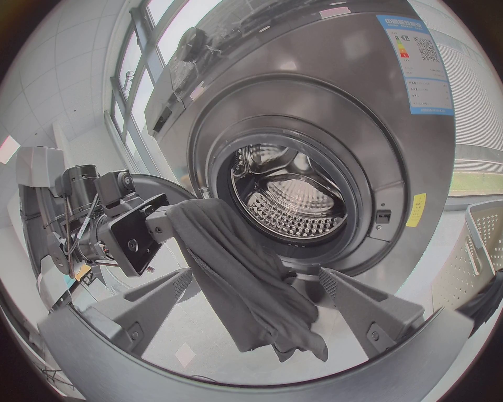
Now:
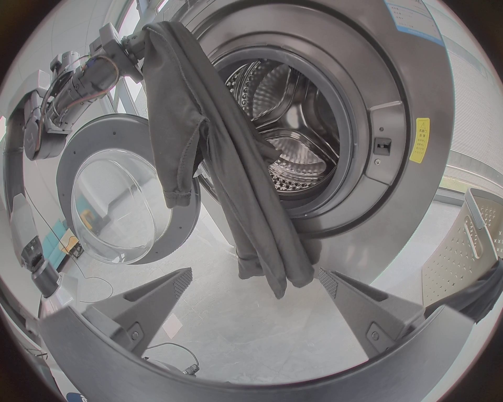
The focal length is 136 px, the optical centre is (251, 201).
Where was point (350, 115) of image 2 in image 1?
[356, 195]
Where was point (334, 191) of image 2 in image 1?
[343, 248]
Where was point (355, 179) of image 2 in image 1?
[360, 240]
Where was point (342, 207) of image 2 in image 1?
[350, 258]
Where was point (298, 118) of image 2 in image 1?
[305, 163]
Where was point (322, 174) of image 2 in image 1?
[332, 210]
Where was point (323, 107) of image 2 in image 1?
hidden
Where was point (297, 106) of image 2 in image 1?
[303, 152]
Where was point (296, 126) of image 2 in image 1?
[303, 170]
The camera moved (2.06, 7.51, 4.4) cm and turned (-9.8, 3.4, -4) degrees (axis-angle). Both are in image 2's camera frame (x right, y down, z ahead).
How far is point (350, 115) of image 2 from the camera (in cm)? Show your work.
Match in image 1: (356, 195)
Lens distortion: too large to triangulate
Depth by eye: about 12.1 cm
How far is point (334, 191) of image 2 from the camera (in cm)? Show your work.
Match in image 1: (343, 248)
Lens distortion: too large to triangulate
Depth by eye: about 19.5 cm
